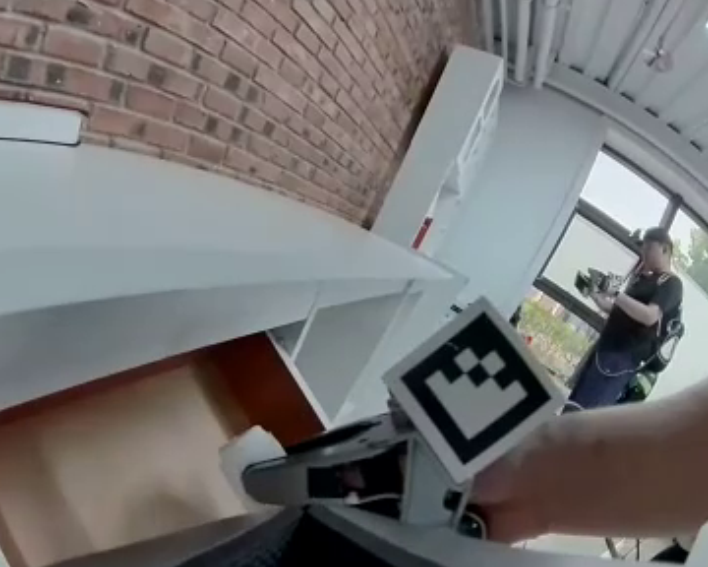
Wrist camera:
farther of the spot at (x=541, y=351) and the spot at (x=278, y=449):
spot at (x=541, y=351)
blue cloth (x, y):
Blue cloth not found.
drawer visible:
True.
